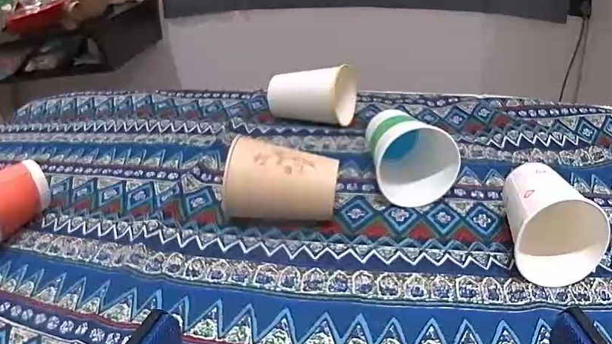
Q: To swap the places of the brown cup located at <272, 182> and the white printed cup located at <417, 158>, which way in the image must the white printed cup located at <417, 158> move, left or right?
A: Left
Q: If this image loads line by line from the top down, which of the plain white cup located at <313, 94> or the white printed cup located at <417, 158> appears on screen first?
A: The plain white cup
Q: If this image were projected onto a thin screen and watched from behind the screen, would the plain white cup located at <313, 94> appear to the right or left of the white printed cup located at <417, 158>?
A: Right
